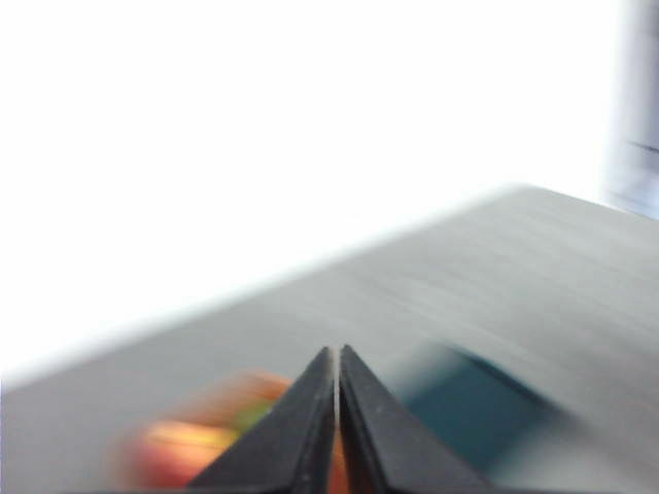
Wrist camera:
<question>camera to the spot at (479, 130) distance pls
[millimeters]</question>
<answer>Approximately 1019 mm.</answer>
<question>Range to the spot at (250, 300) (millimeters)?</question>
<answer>It's 829 mm away.</answer>
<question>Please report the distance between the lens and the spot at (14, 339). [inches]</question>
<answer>I'd say 25.5 in.</answer>
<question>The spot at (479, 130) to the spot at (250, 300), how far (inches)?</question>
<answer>I get 24.0 in.</answer>
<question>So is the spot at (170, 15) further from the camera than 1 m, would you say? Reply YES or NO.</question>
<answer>NO</answer>
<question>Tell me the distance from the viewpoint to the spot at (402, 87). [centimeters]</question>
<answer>87.4 cm.</answer>
